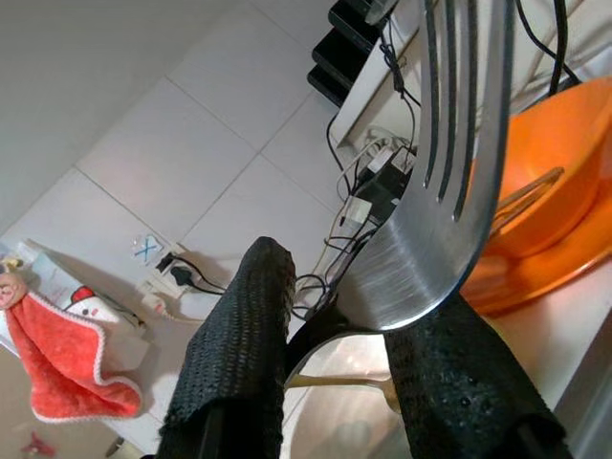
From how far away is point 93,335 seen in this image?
2.215 ft

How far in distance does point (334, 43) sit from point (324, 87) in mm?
99

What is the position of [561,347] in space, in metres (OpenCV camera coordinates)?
(0.148, 0.071, 0.212)

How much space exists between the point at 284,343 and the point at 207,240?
0.769m

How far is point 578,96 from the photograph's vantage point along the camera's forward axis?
280 millimetres

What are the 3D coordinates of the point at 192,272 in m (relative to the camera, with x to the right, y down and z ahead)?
(-0.222, 0.100, 0.779)

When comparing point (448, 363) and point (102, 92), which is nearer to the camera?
point (448, 363)

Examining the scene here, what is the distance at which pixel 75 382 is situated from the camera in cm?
68.0

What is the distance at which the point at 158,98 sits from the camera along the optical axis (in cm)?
84.9

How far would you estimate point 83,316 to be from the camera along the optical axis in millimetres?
694

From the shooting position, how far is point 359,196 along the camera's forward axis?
72.0 centimetres

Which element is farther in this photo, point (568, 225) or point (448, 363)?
point (568, 225)

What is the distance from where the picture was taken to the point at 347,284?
0.085 m

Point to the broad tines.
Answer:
(459,143)

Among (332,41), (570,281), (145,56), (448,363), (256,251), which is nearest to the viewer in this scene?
(448,363)

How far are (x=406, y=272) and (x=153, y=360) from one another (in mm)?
824

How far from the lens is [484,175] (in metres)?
0.067

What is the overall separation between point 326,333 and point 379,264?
0.064 feet
